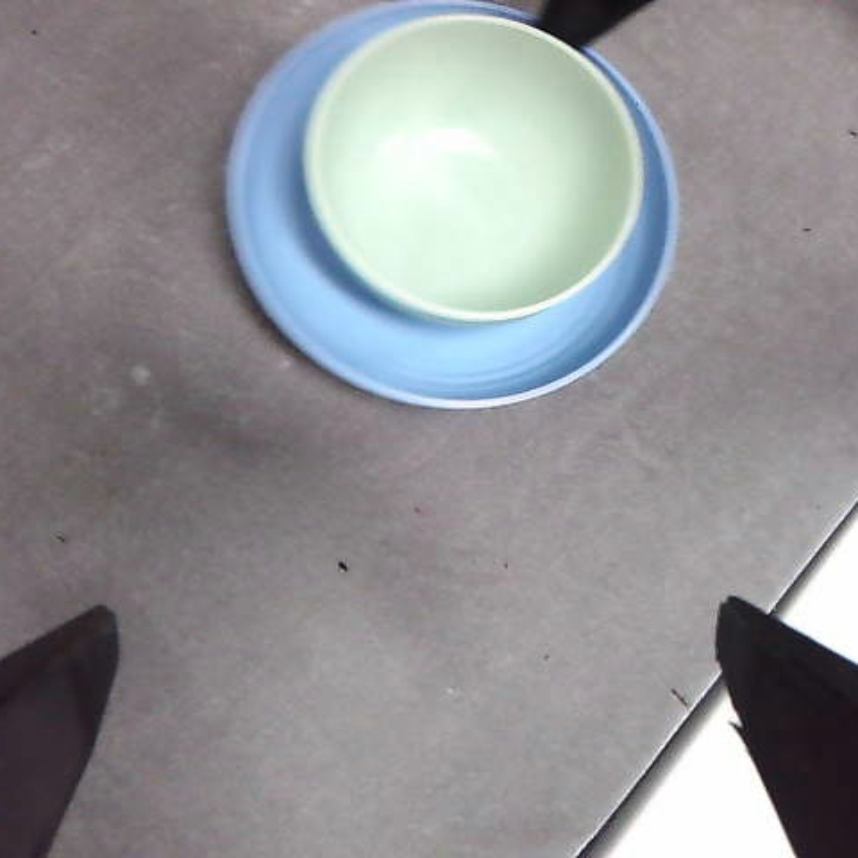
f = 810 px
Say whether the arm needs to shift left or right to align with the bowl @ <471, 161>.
Right
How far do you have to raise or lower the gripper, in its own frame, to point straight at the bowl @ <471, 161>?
Up: 5.4 cm
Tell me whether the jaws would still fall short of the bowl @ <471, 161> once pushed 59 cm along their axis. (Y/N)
N
